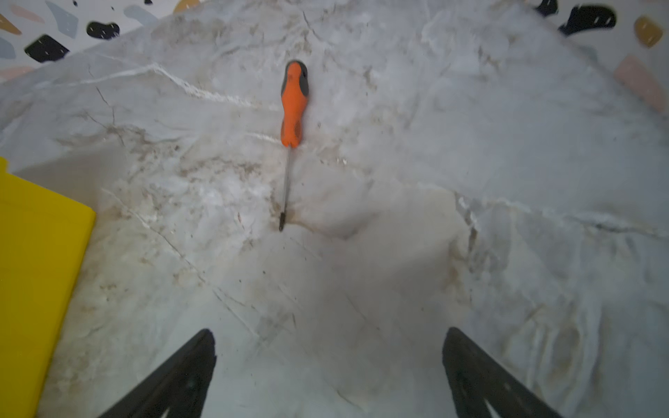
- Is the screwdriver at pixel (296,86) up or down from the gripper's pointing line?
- up
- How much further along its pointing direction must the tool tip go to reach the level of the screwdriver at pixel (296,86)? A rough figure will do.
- about 18 cm
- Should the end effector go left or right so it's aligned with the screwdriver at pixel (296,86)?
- left
